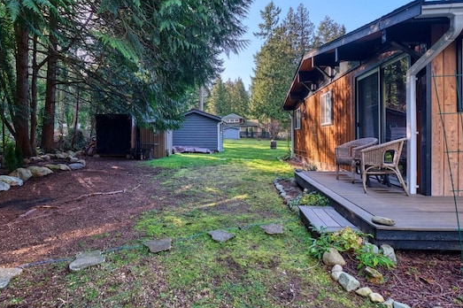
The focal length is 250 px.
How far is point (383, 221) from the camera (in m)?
2.43
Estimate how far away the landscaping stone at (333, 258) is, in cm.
229.1
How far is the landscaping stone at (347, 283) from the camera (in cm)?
198.1
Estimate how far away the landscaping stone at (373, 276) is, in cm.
204.1
